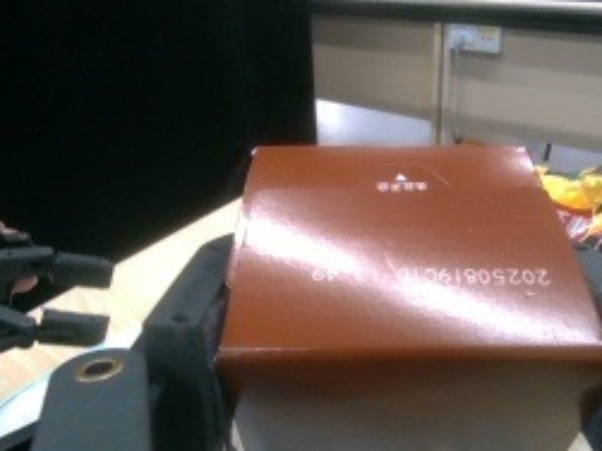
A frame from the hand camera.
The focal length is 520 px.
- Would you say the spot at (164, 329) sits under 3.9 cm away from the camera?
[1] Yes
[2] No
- 2
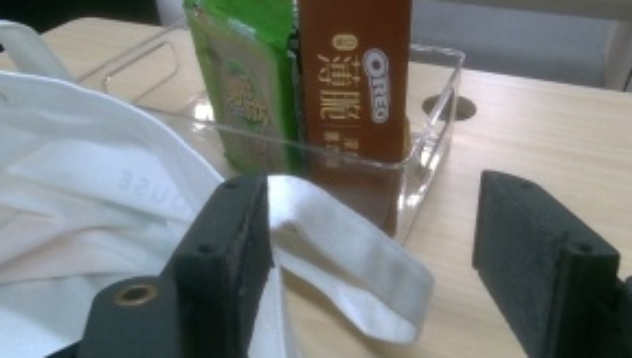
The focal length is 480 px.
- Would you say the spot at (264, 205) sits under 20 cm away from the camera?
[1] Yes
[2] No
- 1
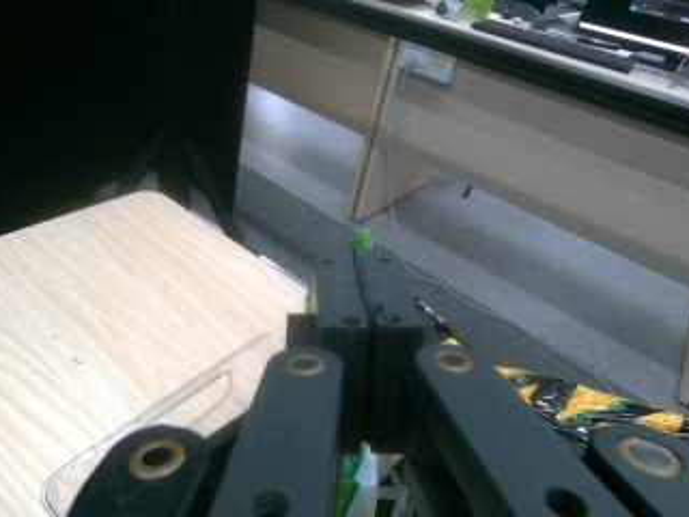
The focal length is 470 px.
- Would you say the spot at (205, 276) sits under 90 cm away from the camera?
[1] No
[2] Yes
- 2
